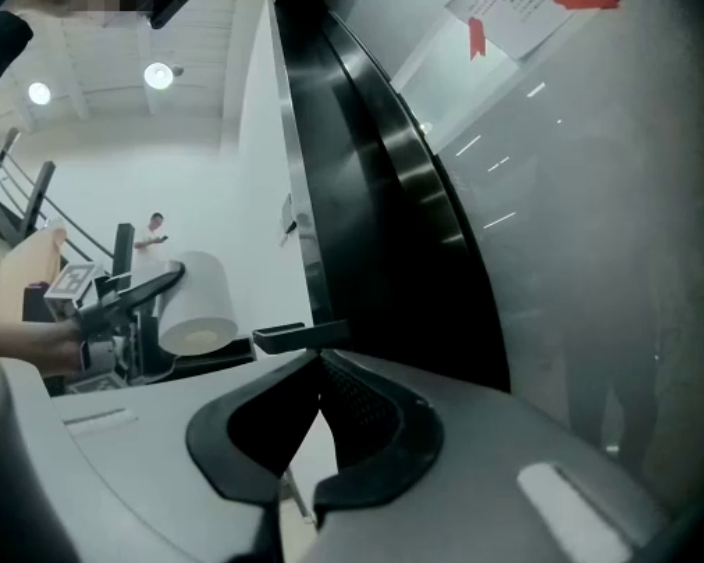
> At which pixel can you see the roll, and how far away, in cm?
(201, 300), 18.3 centimeters
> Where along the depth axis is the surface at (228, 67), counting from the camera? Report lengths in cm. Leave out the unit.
214.9
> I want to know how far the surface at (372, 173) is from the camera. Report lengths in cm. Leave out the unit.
38.5
